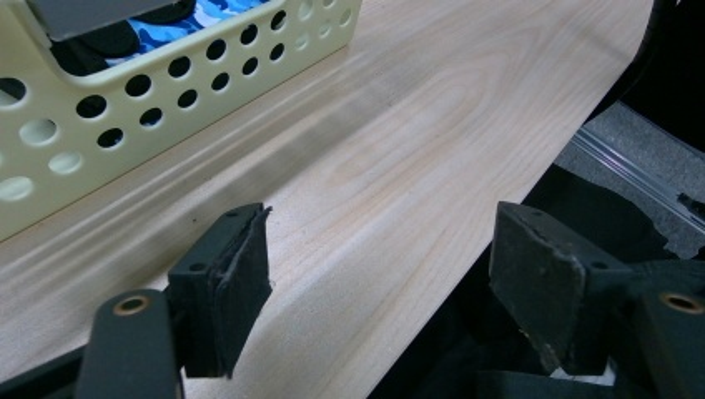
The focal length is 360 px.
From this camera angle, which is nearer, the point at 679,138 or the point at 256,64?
the point at 256,64

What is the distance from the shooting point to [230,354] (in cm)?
7.1

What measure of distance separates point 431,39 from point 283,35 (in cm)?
11.2

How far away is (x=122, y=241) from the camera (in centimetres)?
12.9

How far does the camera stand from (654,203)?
3.445 ft

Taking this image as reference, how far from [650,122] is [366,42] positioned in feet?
4.527

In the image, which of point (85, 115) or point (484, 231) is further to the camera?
point (484, 231)

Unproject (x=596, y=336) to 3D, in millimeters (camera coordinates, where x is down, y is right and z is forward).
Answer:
(26, 46, 67)

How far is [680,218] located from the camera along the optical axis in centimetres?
103.6

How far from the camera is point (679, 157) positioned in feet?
3.877

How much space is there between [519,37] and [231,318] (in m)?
0.262

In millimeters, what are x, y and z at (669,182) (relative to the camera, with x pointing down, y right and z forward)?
(-55, 983, 1111)

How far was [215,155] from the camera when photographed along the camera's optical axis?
0.154m

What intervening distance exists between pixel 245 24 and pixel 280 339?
11.3cm

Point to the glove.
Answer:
(190,25)

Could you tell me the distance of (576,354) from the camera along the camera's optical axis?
0.068 m

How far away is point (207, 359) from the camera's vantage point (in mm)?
68

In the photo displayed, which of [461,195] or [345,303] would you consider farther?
[461,195]
